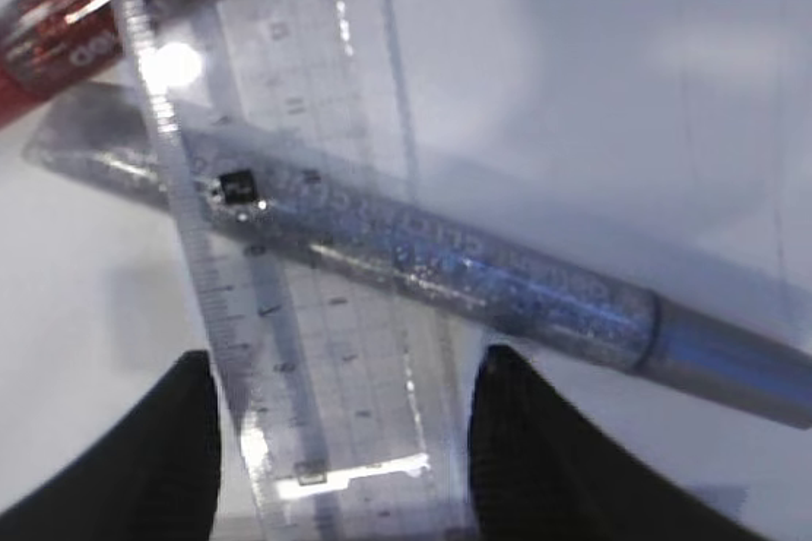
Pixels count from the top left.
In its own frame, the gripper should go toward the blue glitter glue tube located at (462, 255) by 18 millimeters to the right and 24 millimeters up.
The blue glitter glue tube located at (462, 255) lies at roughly 108 millimeters from the camera.
